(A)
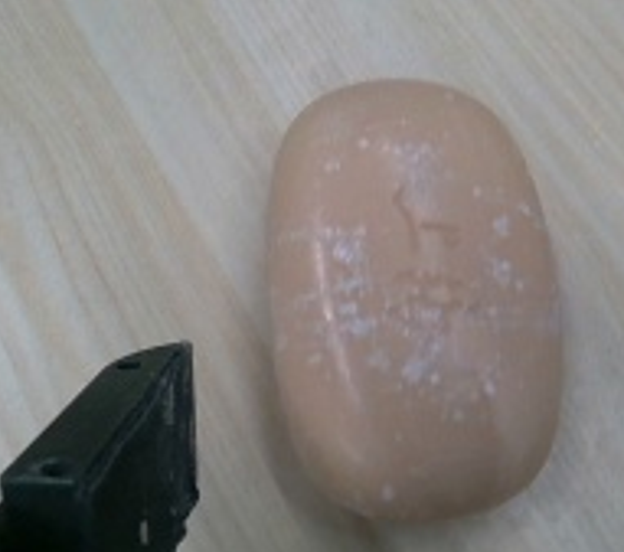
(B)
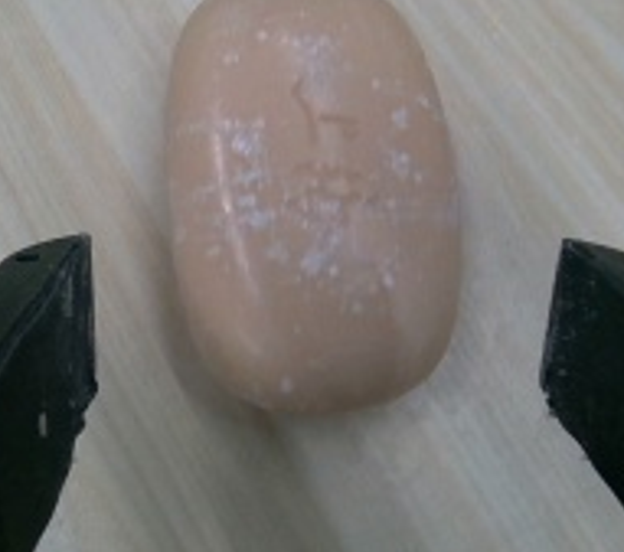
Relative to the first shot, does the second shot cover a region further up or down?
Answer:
down
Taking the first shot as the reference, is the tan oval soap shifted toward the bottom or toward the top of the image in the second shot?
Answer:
toward the top
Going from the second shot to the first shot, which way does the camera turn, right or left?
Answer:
left
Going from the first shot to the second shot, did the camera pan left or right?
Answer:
right
